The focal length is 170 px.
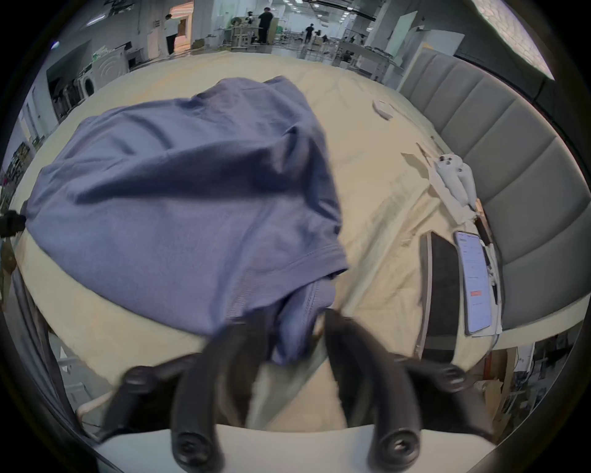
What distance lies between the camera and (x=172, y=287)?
0.104 meters

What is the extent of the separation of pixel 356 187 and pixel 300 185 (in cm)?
7.0

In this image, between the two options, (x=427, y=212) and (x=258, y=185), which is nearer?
(x=258, y=185)

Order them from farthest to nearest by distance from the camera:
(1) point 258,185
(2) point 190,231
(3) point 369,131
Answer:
(3) point 369,131, (1) point 258,185, (2) point 190,231

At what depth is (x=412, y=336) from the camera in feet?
0.404

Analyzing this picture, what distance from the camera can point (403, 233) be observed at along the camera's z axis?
6.78 inches

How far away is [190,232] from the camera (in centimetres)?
12.4

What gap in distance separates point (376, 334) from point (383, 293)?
37 millimetres

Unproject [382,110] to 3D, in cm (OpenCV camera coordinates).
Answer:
(21.2, -31.0, 32.0)

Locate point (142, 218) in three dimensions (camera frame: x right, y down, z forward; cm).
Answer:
(-13.6, -1.6, 11.6)

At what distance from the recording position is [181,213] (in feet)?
0.418

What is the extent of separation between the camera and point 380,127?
28.6 cm

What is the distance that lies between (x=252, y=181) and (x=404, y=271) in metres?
0.171

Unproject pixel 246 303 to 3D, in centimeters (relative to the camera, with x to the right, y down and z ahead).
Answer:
(-3.2, 4.4, 10.6)

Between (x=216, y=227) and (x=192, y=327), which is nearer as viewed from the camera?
(x=192, y=327)

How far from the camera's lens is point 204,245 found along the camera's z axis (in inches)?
4.80

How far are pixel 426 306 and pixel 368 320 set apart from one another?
0.078 metres

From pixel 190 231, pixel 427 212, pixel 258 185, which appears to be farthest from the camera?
pixel 427 212

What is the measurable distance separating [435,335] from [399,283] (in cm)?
7.9

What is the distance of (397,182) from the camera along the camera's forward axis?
0.209 metres

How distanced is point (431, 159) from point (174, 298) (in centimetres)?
48.9

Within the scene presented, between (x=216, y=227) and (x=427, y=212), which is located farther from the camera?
(x=427, y=212)

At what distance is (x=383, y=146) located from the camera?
24.9 centimetres
